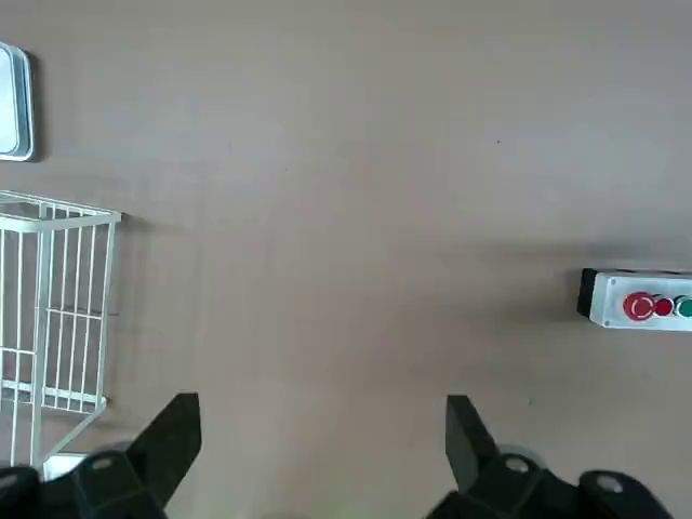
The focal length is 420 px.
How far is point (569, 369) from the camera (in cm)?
64.2
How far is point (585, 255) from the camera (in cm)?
61.1
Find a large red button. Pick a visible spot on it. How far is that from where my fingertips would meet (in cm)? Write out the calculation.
Where the fingertips would meet: pixel (325, 401), depth ≈ 15.6 cm
Large red button: pixel (640, 305), depth ≈ 53.6 cm
Forward = object depth - fingertip depth = 53.6 - 15.6 = 38.0 cm
Right of the fingertips ≈ 38.6 cm
Down from the fingertips ≈ 0.1 cm
Distance = √(forward² + right² + down²) = √(38.0² + 38.6² + 0.1²) = 54.2 cm
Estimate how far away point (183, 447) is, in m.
0.13
